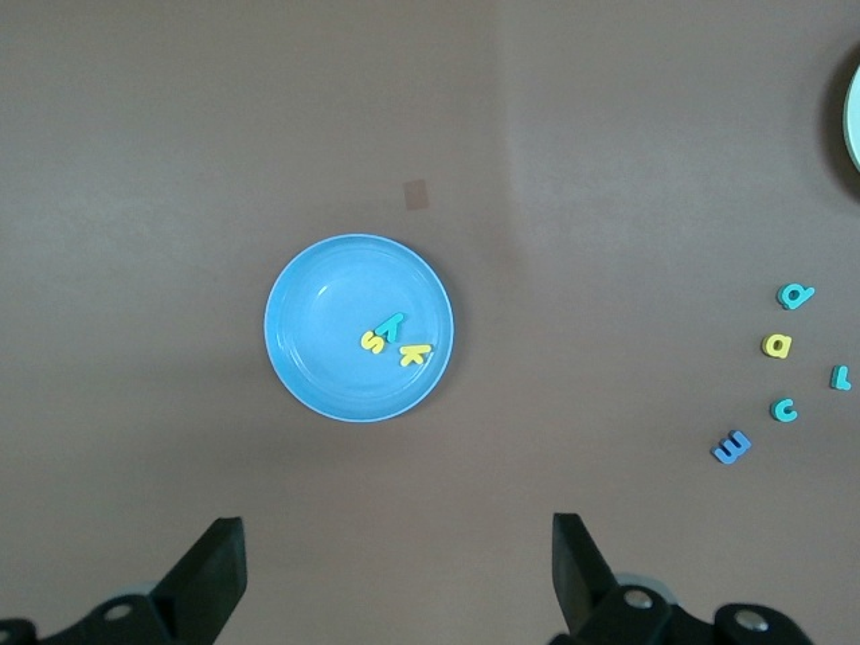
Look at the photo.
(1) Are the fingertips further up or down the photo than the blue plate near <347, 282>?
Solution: down
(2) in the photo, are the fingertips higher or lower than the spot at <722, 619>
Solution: higher
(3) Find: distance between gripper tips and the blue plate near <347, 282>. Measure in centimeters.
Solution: 41.3cm
